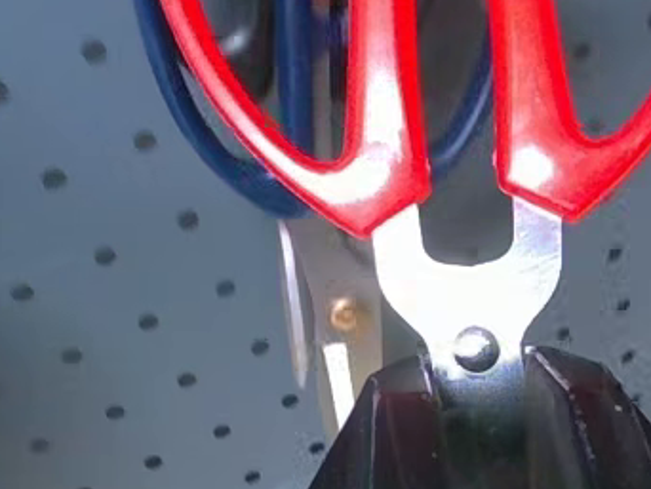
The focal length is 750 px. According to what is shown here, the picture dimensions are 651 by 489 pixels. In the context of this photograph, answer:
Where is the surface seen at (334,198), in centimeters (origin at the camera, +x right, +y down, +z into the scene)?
(0.1, -0.6, 9.5)

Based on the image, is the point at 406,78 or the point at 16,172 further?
the point at 16,172

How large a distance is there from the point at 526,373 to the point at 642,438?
21 mm

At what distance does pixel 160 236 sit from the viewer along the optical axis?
8.41 inches

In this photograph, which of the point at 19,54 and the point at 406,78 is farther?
the point at 19,54

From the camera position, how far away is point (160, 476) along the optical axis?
252 millimetres

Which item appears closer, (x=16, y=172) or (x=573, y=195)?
(x=573, y=195)

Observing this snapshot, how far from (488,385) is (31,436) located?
18.2 centimetres

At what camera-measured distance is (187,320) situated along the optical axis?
0.227 m

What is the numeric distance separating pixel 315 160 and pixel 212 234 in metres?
0.124

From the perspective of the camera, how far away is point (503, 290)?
0.095 metres

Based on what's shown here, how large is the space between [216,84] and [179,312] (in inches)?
5.37

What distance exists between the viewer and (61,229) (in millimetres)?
206

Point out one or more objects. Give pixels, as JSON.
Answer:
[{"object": "blue-handled scissors", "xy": [295, 25]}]

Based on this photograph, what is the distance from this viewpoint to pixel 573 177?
90mm

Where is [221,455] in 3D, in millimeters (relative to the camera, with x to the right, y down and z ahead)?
(-35, 72, 253)

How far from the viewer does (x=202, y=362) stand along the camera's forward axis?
23.4 centimetres

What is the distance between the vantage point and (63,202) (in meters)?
0.203
